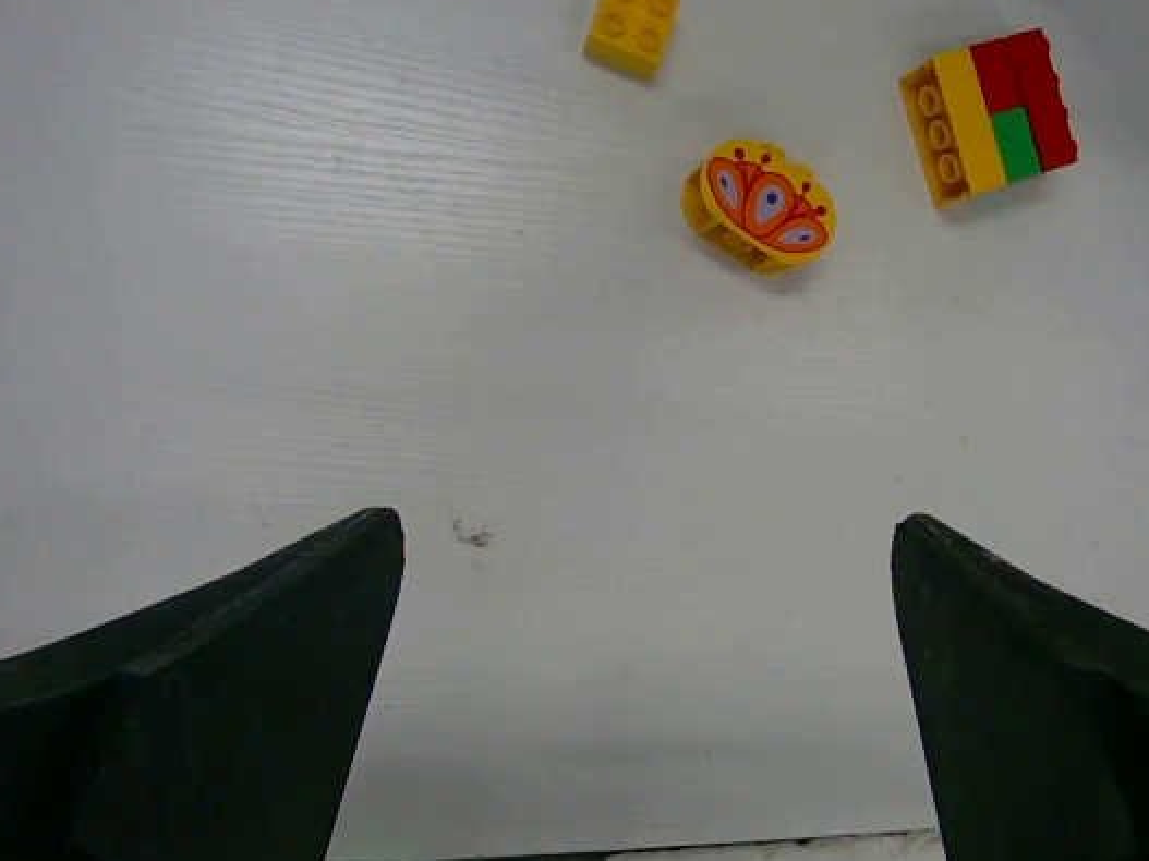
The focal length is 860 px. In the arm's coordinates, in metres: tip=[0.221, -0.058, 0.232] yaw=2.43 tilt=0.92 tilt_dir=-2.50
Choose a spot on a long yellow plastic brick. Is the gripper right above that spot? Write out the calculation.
Long yellow plastic brick: at (953, 68)
Where the gripper would land: (518, 475)
Offset right in the image ≈ 0.183 m
Offset up in the image ≈ 0.179 m
Image right, in the arm's axes = (cos(yaw), sin(yaw)) = (cos(2.43), sin(2.43)) = (-0.757, 0.653)
Image up, in the arm's axes = (-sin(yaw), cos(yaw)) = (-0.653, -0.757)
Move = offset right × image right + offset up × image up = 0.183 × (-0.757, 0.653) + 0.179 × (-0.653, -0.757) = (-0.255, -0.016) m
New position = tip + move = (0.221, -0.058) + (-0.255, -0.016) = (-0.034, -0.074) m
Distance to move = √((-0.255)² + (-0.016)²) = 0.256 m
Lined up (within 0.02 m)? 0.256 ≥ 0.02, so no
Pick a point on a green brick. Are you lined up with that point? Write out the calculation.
Green brick: at (1012, 125)
Where the gripper would land: (518, 475)
Offset right in the image ≈ 0.213 m
Offset up in the image ≈ 0.157 m
Image right, in the arm's axes = (cos(yaw), sin(yaw)) = (cos(2.43), sin(2.43)) = (-0.757, 0.653)
Image up, in the arm's axes = (-sin(yaw), cos(yaw)) = (-0.653, -0.757)
Move = offset right × image right + offset up × image up = 0.213 × (-0.757, 0.653) + 0.157 × (-0.653, -0.757) = (-0.264, 0.020) m
New position = tip + move = (0.221, -0.058) + (-0.264, 0.020) = (-0.043, -0.038) m
Distance to move = √((-0.264)² + 0.020²) = 0.265 m
Lined up (within 0.02 m)? 0.265 ≥ 0.02, so no
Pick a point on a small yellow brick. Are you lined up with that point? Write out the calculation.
Small yellow brick: at (633, 20)
Where the gripper would land: (518, 475)
Offset right in the image ≈ 0.042 m
Offset up in the image ≈ 0.187 m
Image right, in the arm's axes = (cos(yaw), sin(yaw)) = (cos(2.43), sin(2.43)) = (-0.757, 0.653)
Image up, in the arm's axes = (-sin(yaw), cos(yaw)) = (-0.653, -0.757)
Move = offset right × image right + offset up × image up = 0.042 × (-0.757, 0.653) + 0.187 × (-0.653, -0.757) = (-0.154, -0.114) m
New position = tip + move = (0.221, -0.058) + (-0.154, -0.114) = (0.067, -0.172) m
Distance to move = √((-0.154)² + (-0.114)²) = 0.192 m
Lined up (within 0.02 m)? 0.192 ≥ 0.02, so no
